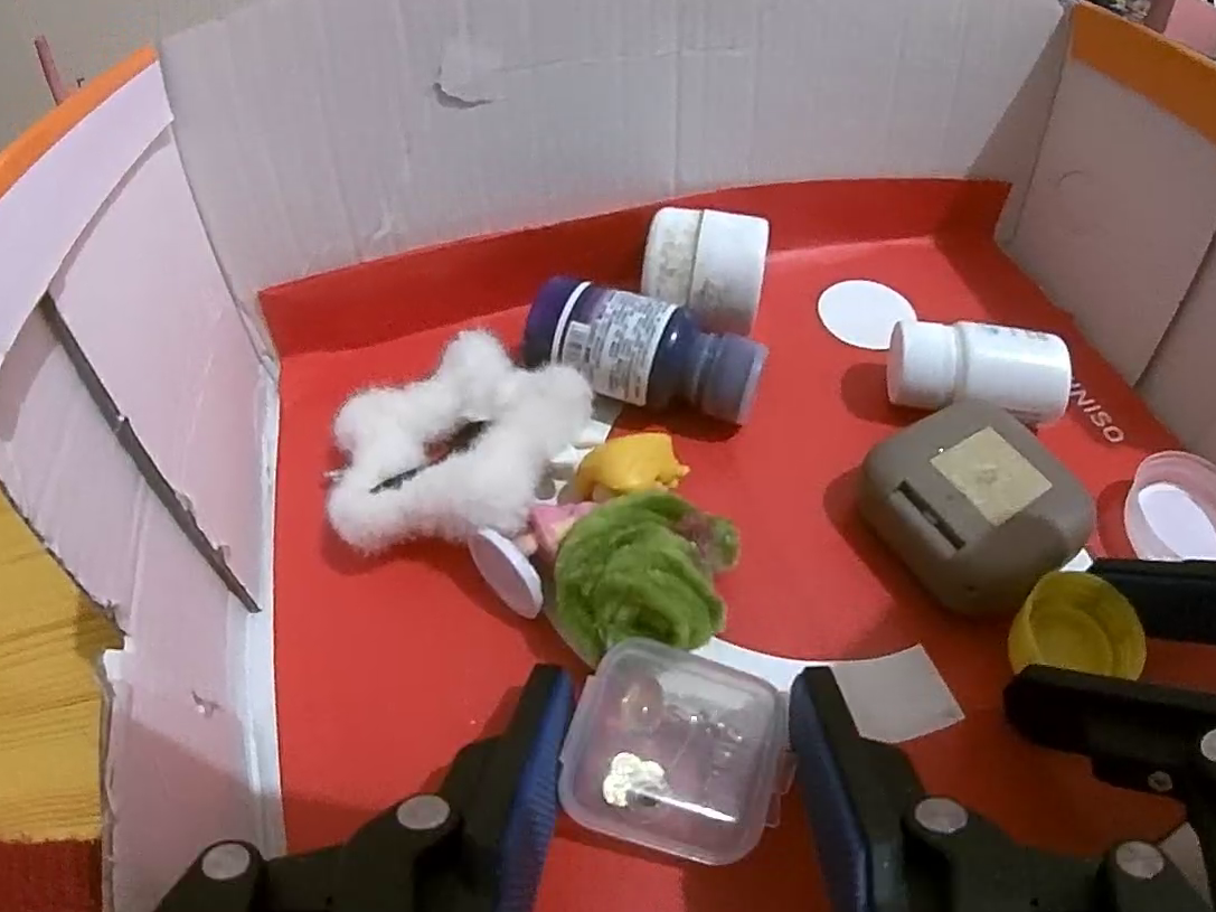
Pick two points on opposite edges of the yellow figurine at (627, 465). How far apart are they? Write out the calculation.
Physical span ≈ 2.1 cm
Opposite edges: (576, 474), (678, 457)
Span in the image = √((678 - 576)² + (474 - 457)²) = 103 px
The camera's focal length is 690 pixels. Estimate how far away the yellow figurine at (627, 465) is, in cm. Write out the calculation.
Distance from the camera = focal length × physical span / span in the image = 690 × 2.1 / 103 = 14.1 cm
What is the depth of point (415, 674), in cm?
13.0
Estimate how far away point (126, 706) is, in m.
0.08
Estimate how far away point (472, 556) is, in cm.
13.8
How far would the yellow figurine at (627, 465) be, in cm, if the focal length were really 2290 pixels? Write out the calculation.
Distance from the camera = focal length × physical span / span in the image = 2290 × 2.1 / 103 = 46.7 cm
